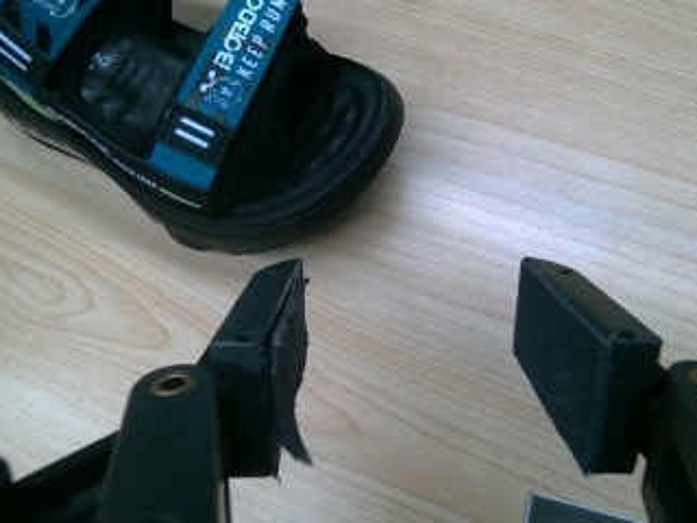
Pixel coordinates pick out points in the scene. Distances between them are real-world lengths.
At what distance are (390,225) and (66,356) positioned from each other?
5.34 inches

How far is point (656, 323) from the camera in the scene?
159mm

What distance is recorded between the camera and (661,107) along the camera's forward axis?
0.181 m

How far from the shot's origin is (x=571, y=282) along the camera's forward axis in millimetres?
88

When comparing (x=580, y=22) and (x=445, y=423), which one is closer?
(x=445, y=423)

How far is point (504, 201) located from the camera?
0.590 feet

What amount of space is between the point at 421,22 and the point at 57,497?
0.212 m

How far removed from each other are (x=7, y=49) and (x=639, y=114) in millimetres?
215

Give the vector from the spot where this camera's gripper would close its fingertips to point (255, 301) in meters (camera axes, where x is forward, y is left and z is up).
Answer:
(-0.028, 0.031, -0.001)

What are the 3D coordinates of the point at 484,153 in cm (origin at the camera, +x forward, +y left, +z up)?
(18.6, -5.4, 4.3)

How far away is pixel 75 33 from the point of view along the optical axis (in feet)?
0.437

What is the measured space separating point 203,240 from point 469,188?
0.102 metres

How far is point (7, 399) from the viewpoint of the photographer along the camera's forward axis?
0.187 metres

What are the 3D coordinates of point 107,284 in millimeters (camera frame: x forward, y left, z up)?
(194, 96, -9)

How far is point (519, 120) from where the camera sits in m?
0.188

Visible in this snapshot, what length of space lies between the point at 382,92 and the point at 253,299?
102mm

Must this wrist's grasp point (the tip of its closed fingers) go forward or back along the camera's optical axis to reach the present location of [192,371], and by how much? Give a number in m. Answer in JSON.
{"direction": "back", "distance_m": 0.042}

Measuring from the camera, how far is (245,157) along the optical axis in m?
0.152

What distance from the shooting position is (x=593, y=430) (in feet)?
0.240

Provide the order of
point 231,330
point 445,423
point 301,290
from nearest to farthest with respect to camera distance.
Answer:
point 231,330, point 301,290, point 445,423

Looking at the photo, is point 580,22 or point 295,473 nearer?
point 295,473

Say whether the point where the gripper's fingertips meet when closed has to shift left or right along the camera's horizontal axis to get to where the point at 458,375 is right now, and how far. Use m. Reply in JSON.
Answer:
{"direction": "right", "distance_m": 0.024}

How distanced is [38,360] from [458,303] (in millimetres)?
163

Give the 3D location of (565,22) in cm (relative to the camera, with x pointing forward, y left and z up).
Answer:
(19.8, -9.3, 10.3)

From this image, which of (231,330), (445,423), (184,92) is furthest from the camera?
(445,423)

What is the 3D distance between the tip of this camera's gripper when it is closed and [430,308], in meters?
0.064

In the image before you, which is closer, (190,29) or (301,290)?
(301,290)
